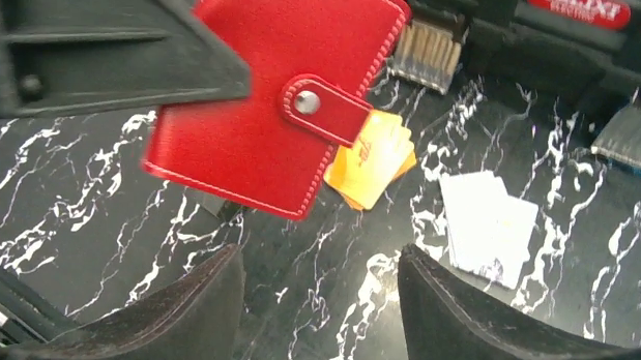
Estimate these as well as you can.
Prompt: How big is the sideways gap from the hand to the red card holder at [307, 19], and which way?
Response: left by 4 mm

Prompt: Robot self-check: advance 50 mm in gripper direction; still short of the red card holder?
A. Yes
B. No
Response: A

